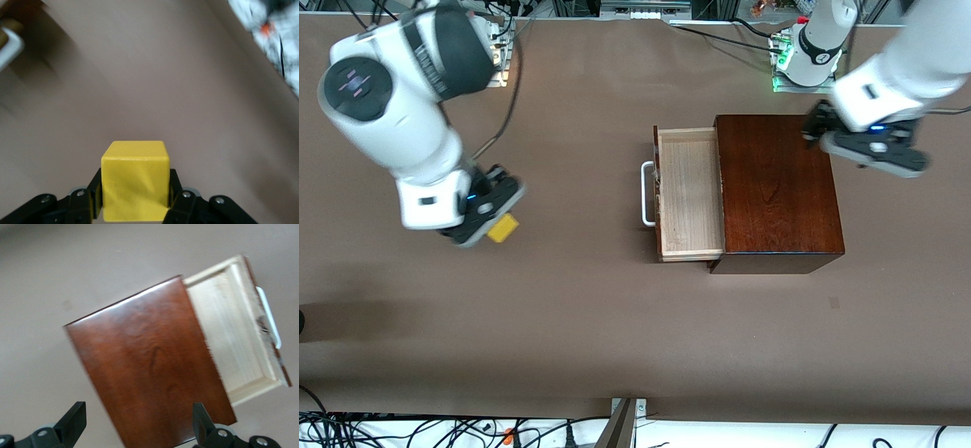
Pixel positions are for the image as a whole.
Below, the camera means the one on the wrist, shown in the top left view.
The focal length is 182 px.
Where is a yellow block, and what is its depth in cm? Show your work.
Location: (135, 181)
Opposite edges: (101, 181), (169, 181)
Size in pixels = 169 - 101 = 68 px
Actual size ≈ 5.0 cm
Distance = focal length · actual size / size in pixels = 182 · 5.0 / 68 = 13.4 cm
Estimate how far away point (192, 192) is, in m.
0.115
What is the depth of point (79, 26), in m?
0.464
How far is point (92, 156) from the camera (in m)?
0.503
